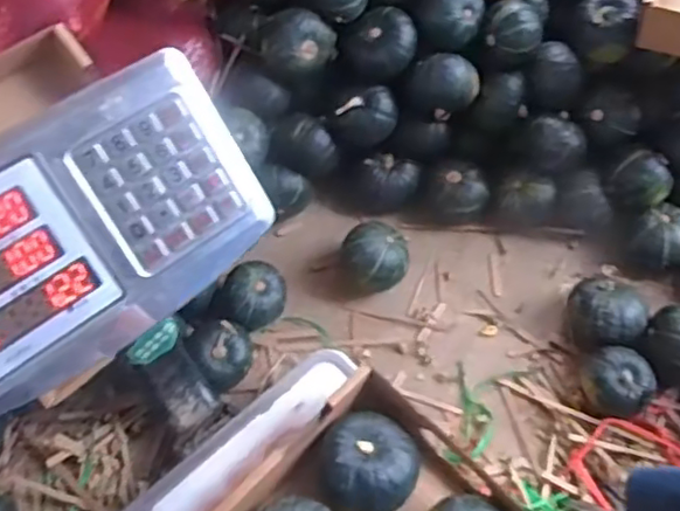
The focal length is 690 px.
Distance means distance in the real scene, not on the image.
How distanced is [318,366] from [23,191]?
346 millimetres

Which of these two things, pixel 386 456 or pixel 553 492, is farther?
pixel 553 492

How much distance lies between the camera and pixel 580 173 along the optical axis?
0.819 m

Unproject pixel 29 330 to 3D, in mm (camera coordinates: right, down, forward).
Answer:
(-206, 47, 472)

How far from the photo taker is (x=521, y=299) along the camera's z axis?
2.752 ft

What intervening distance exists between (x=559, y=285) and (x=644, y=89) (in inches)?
10.06

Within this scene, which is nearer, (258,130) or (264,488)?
(264,488)

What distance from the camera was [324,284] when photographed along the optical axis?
0.844 meters

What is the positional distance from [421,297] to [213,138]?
40.3 cm

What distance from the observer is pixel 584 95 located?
2.667ft

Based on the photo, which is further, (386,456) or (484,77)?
(484,77)

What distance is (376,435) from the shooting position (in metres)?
0.608

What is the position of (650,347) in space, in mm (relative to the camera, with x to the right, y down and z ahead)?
(341, 97, 769)

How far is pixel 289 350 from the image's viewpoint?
80.9 cm

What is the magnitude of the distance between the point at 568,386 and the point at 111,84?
0.570m

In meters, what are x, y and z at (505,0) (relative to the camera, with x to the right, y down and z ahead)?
(0.193, -0.299, 0.773)

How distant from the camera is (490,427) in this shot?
0.753 m

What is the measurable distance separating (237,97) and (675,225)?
543 millimetres

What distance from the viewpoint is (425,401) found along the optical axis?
0.771 m

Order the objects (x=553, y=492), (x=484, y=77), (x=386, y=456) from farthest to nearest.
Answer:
(x=484, y=77), (x=553, y=492), (x=386, y=456)

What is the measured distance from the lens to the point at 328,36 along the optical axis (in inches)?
31.51

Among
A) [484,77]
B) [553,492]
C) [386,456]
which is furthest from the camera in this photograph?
[484,77]

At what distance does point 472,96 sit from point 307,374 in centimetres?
36.9
